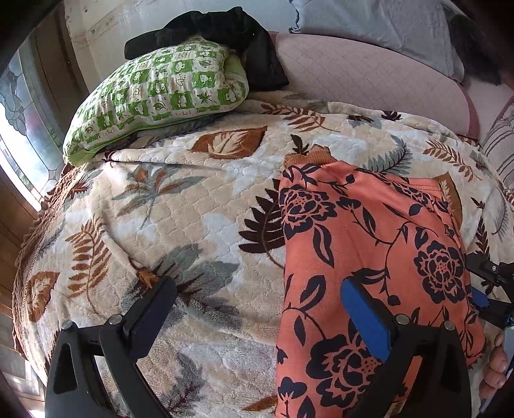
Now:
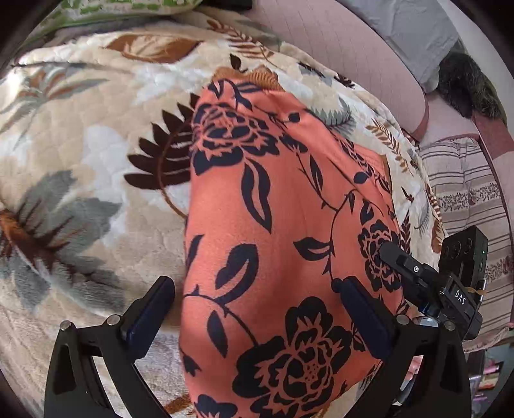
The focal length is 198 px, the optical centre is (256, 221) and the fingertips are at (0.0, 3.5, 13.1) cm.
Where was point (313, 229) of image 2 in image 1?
[368, 262]
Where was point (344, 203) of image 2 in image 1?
[397, 236]
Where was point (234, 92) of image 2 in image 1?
[301, 174]
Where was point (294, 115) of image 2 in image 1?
[350, 177]
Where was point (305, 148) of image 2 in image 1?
[359, 203]
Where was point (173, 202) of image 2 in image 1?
[275, 259]
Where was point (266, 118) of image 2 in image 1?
[328, 188]
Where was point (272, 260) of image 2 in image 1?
[335, 284]
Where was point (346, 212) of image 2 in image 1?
[400, 242]
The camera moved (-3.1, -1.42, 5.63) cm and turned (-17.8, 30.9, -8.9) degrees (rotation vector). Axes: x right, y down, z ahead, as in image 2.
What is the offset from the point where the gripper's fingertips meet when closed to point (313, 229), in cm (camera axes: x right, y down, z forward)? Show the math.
Same point in image 1: (368, 262)
Lens distortion: too large to triangulate
Estimated depth: about 11.5 cm
Right of the camera = (x - centre x) * depth / focal length = (313 - 256) * 11.5 / 198 = 3.3 cm
Down from the camera = (y - centre y) * depth / focal length = (229 - 221) * 11.5 / 198 = 0.5 cm
From the fingertips = (right, down, depth) - fingertips = (3.3, 0.5, 11.5) - (0.0, 3.5, 13.1) = (3.3, -3.0, -1.6) cm
Would closing now pinch that exact spot? no
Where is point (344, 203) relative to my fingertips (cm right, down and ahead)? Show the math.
Same point in image 1: (397, 236)
Lens distortion: too large to triangulate
Estimated depth: about 14.3 cm
Right of the camera: about 6.9 cm
Down from the camera: about -1.4 cm
From the fingertips = (right, down, depth) - fingertips = (6.9, -1.4, 14.3) - (0.0, 3.5, 13.1) = (6.9, -4.9, 1.2) cm
Would closing now pinch that exact spot? no
